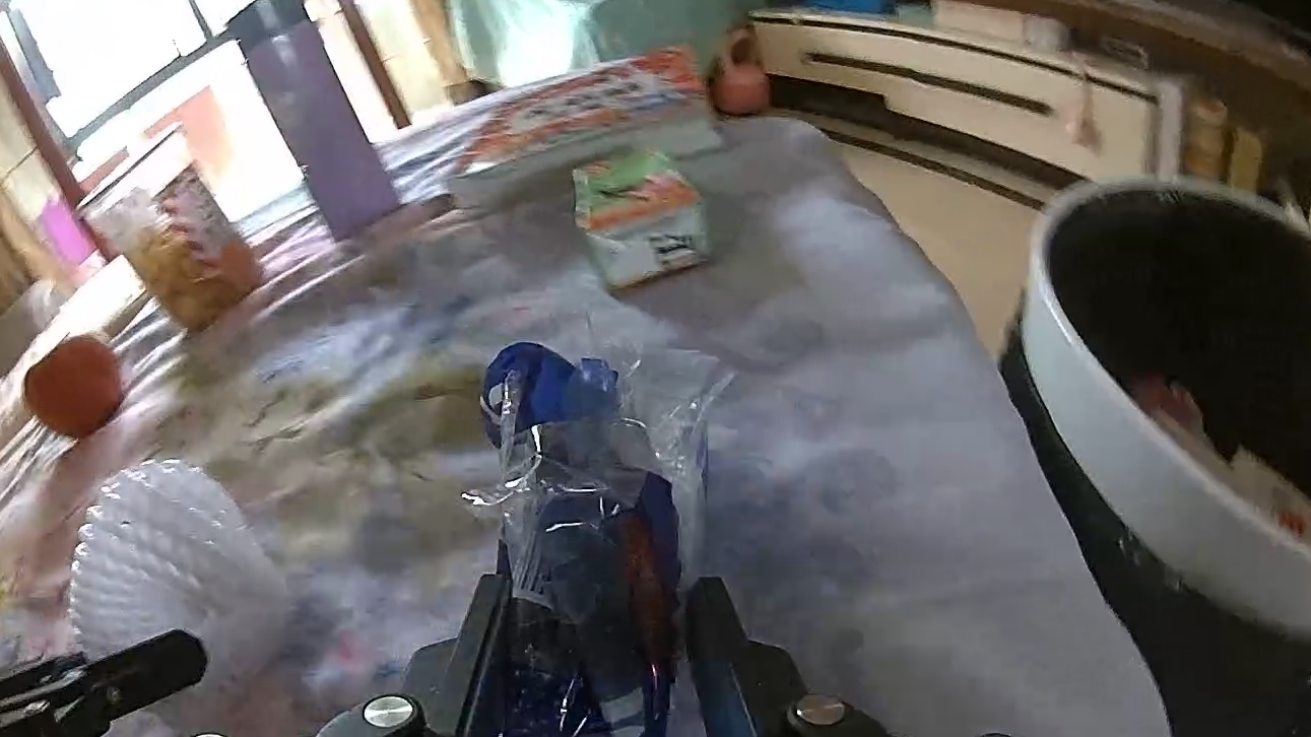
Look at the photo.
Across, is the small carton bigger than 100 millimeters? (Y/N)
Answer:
N
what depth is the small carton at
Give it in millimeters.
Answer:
roughly 228 millimeters
